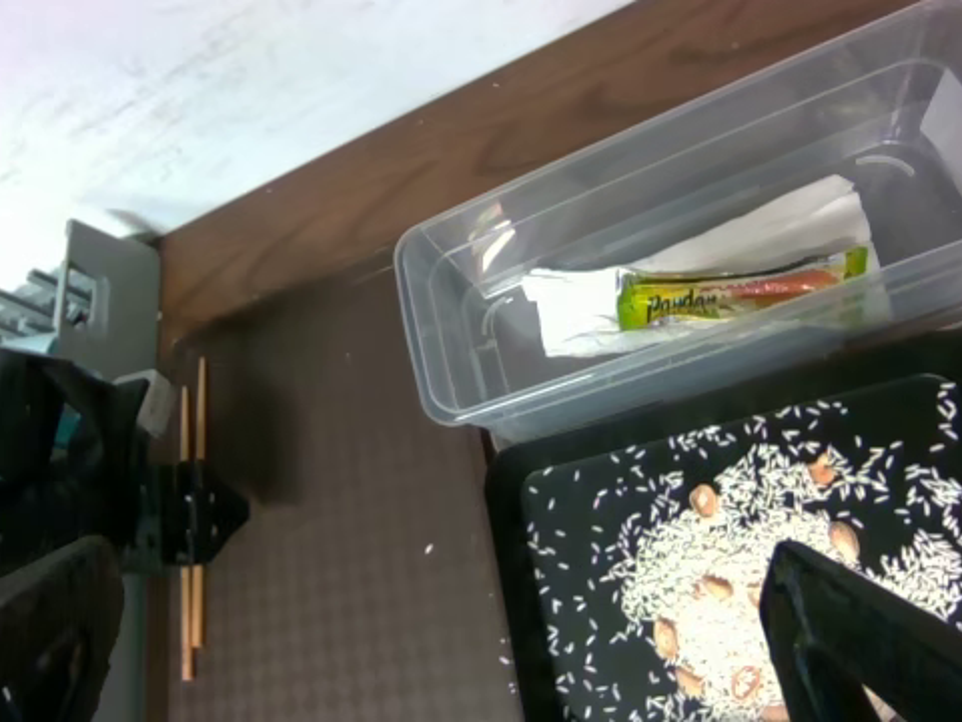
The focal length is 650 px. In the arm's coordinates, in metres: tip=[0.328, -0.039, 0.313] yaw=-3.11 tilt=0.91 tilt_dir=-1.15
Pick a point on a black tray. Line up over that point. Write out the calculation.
Black tray: at (952, 357)
Spot straight below the gripper: (683, 619)
Gap right in the image ≈ 0.152 m
Gap up in the image ≈ 0.126 m
Image right, in the arm's axes = (cos(yaw), sin(yaw)) = (cos(-3.11), sin(-3.11)) = (-1.000, -0.032)
Image up, in the arm's axes = (-sin(yaw), cos(yaw)) = (0.032, -1.000)
Move = gap right * image right + gap up * image up = 0.152 * (-1.000, -0.032) + 0.126 * (0.032, -1.000) = (-0.148, -0.131) m
New position = tip + move = (0.328, -0.039) + (-0.148, -0.131) = (0.180, -0.170) m
Length of the move = sqrt((-0.148)^2 + (-0.131)^2) = 0.198 m
Lined up already (within 0.02 m)? 0.198 >= 0.02, so no
